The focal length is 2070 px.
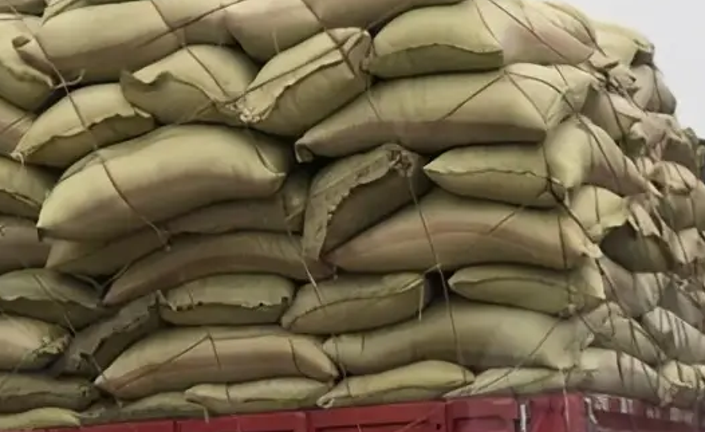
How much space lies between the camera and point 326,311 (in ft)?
26.3

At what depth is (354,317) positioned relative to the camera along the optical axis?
7996mm

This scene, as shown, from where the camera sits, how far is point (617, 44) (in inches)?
377

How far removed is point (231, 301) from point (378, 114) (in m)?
0.95

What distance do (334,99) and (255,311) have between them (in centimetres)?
89

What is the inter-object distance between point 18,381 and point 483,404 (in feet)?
6.56

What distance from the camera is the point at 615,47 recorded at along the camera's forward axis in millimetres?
9531

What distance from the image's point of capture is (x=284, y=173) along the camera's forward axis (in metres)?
8.09

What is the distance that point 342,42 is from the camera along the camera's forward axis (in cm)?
794

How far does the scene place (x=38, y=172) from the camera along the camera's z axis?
8533mm

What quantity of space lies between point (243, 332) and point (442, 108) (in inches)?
47.5

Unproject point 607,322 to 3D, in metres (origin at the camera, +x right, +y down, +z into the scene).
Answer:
(0.99, 0.41, 8.04)

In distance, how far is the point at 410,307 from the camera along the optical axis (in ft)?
26.0

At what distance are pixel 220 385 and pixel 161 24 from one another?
1.47m

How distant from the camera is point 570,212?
7.81 metres

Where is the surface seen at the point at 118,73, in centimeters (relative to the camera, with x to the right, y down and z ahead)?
(-95, -58, 843)

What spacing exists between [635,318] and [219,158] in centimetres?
186

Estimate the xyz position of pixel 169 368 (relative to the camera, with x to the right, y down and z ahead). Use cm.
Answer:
(-73, 60, 818)
